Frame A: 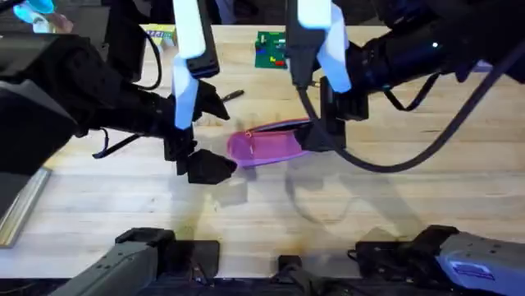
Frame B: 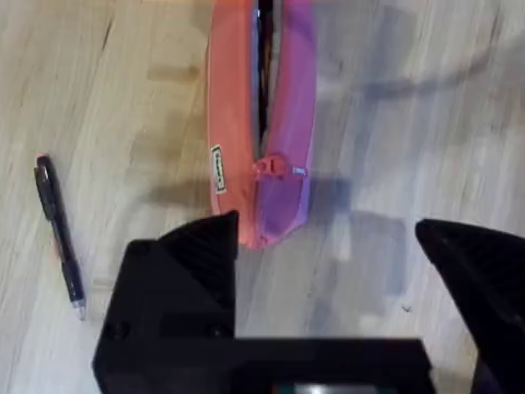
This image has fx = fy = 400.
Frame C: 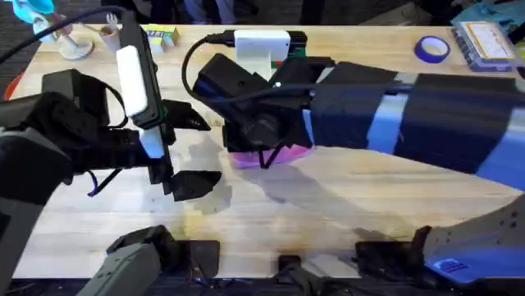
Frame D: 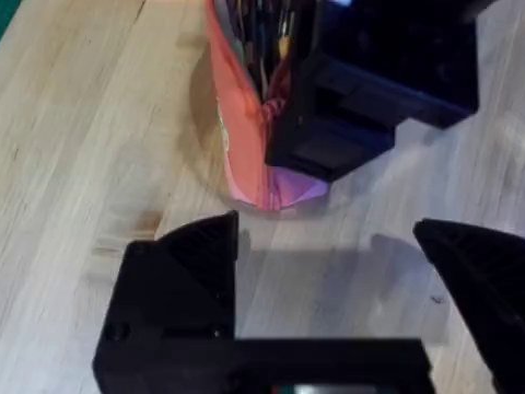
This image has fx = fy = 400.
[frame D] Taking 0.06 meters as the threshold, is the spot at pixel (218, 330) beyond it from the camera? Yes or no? yes
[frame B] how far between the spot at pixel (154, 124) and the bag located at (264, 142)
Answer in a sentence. I'd say 0.131 meters.
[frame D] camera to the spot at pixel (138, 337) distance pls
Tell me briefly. 0.120 meters from the camera.
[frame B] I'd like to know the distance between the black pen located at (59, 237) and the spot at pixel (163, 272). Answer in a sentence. My estimate is 0.248 meters.
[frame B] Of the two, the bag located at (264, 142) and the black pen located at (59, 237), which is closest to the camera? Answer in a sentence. The bag is nearer the lens.
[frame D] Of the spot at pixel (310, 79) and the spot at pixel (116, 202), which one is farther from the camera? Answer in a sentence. It would be the spot at pixel (116, 202).
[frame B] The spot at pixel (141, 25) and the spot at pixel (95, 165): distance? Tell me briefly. Around 0.133 meters, point to point.
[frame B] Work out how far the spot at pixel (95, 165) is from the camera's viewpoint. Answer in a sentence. It's 0.343 meters away.
